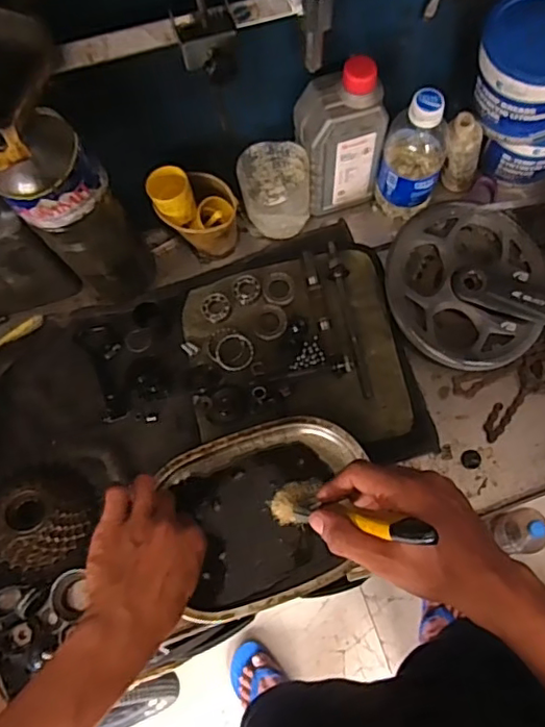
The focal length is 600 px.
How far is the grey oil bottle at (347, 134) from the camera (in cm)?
60.7
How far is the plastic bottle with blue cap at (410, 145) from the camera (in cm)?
61.9
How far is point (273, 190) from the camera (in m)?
0.603
